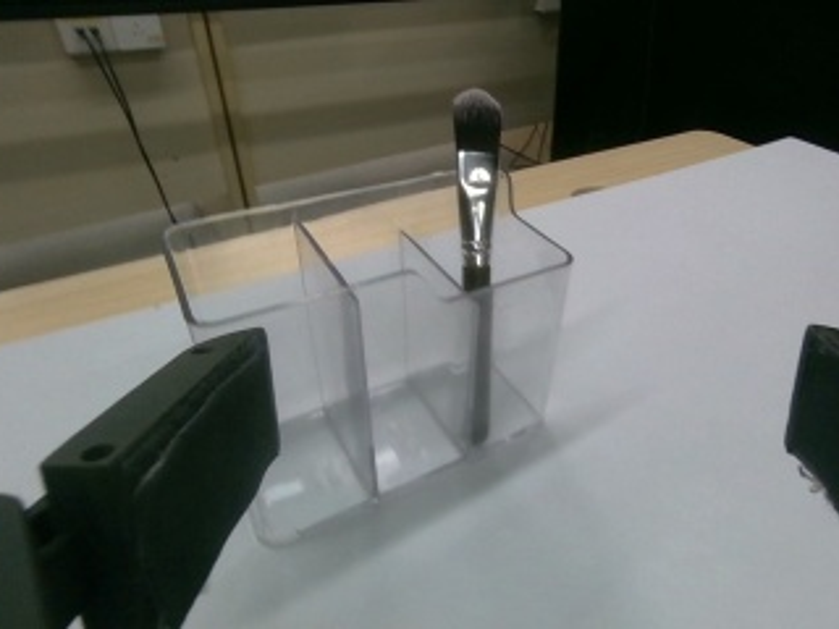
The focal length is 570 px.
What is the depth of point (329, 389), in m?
0.177
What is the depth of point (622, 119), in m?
1.453
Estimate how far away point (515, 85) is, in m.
1.744
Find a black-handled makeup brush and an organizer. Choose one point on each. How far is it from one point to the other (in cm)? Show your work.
Black-handled makeup brush: at (475, 108), depth ≈ 22.1 cm
Organizer: at (329, 268), depth ≈ 17.4 cm
Difference in the image plane ≈ 8.0 cm
Depth difference = 22.1 − 17.4 = 4.7 cm
Total distance = √(difference in the image plane² + depth difference²) = √(8.0² + 4.7²) = 9.3 cm
